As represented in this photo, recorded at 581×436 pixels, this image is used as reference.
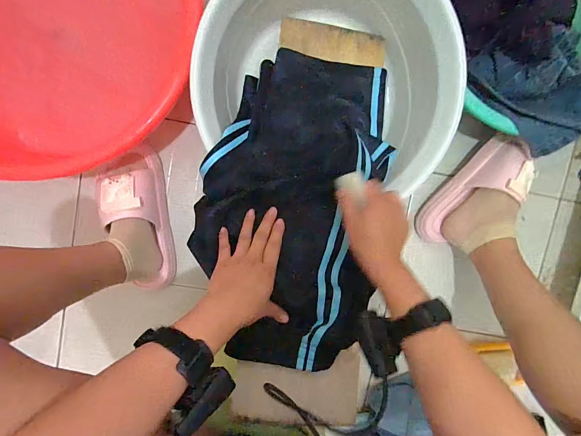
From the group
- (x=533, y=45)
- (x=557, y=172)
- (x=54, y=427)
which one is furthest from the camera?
(x=557, y=172)

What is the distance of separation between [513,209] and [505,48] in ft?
0.86

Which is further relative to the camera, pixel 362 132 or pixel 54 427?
pixel 362 132

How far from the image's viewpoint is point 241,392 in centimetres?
41.6

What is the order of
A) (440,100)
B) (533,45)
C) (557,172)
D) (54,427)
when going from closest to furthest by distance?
(54,427), (440,100), (533,45), (557,172)

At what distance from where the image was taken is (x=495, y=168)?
0.56 m

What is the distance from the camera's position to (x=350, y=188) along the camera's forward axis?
0.40m

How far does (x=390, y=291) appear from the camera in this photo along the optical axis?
345 mm

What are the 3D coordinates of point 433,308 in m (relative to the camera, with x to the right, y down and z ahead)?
(0.140, 0.088, 0.319)

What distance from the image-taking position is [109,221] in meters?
0.51

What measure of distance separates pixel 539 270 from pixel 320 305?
1.759ft

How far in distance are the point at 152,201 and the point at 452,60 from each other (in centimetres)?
49.5

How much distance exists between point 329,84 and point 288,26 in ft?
0.35

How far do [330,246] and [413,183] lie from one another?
176 millimetres

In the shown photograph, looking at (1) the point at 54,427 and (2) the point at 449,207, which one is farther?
(2) the point at 449,207

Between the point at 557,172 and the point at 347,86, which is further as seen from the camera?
the point at 557,172

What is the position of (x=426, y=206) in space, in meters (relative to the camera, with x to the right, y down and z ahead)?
(0.251, -0.021, 0.600)

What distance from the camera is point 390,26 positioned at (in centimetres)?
49.7

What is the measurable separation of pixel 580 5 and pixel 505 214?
0.34 m

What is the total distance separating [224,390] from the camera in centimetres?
33.0

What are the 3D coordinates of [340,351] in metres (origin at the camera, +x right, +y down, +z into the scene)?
(0.066, 0.176, 0.429)

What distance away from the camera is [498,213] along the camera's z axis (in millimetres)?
538

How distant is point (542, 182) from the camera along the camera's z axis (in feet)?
2.17
